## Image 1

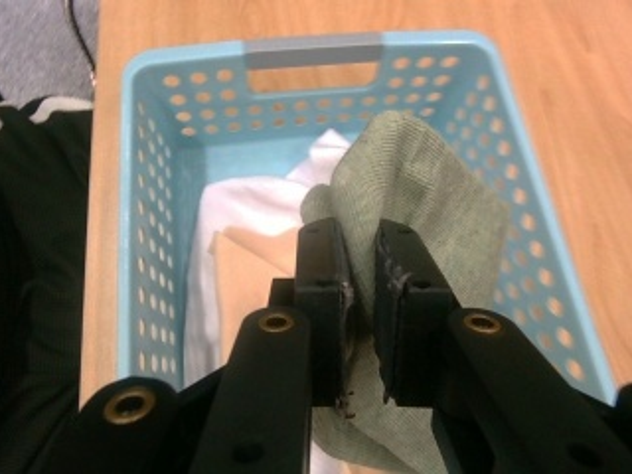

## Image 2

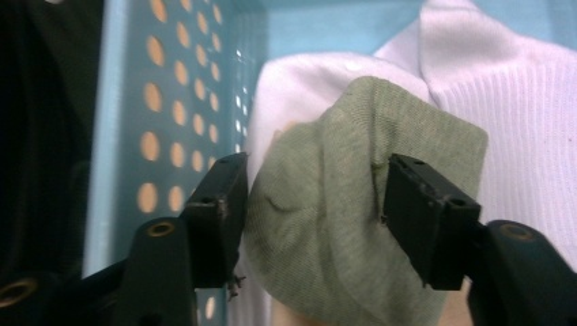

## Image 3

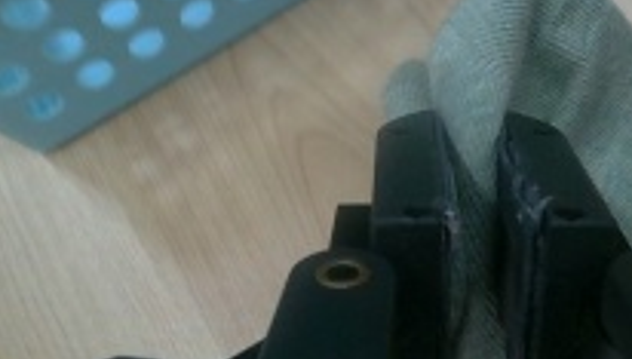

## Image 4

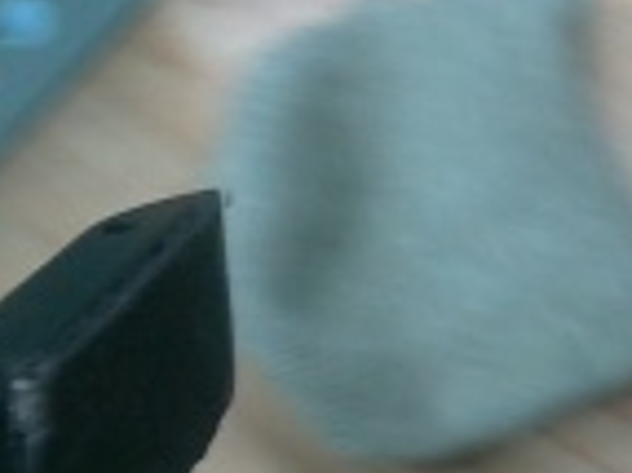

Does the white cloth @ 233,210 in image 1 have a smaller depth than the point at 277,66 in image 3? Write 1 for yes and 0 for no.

0

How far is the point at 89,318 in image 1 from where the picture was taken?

around 25.6 centimeters

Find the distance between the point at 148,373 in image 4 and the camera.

around 8.3 centimeters

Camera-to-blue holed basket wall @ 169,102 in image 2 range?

around 9.9 centimeters

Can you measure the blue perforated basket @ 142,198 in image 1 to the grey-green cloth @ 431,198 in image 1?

around 15.5 centimeters

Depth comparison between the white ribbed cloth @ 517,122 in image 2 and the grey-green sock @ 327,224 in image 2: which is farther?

the white ribbed cloth

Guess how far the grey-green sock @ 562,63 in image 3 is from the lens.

around 12.0 centimeters

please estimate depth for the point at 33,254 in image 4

around 18.9 centimeters

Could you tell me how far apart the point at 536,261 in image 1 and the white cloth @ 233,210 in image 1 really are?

around 17.7 centimeters

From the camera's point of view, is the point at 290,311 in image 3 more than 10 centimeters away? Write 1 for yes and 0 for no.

0

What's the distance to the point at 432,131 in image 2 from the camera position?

around 10.3 centimeters

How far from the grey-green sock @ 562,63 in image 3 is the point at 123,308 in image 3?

around 12.4 centimeters

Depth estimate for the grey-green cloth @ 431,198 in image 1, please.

around 12.2 centimeters

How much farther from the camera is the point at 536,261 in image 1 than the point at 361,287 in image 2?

12.8 centimeters

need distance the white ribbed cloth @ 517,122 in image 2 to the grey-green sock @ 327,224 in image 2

around 10.2 centimeters

